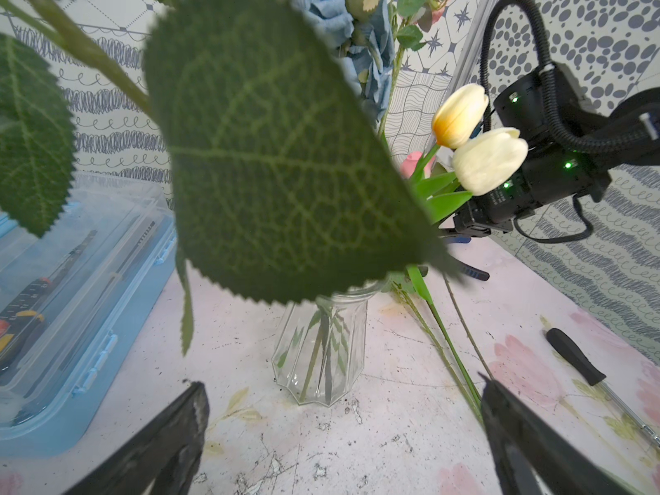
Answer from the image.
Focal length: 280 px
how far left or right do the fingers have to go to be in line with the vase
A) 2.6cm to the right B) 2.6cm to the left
B
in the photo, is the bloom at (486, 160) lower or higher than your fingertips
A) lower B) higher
B
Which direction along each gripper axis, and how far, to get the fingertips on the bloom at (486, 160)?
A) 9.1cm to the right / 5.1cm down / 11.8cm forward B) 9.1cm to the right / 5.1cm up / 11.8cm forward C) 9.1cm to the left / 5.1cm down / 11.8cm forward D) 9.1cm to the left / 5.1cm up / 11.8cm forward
B
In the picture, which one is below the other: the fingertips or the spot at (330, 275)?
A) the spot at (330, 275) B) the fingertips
B
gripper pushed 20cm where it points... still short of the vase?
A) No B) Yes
A
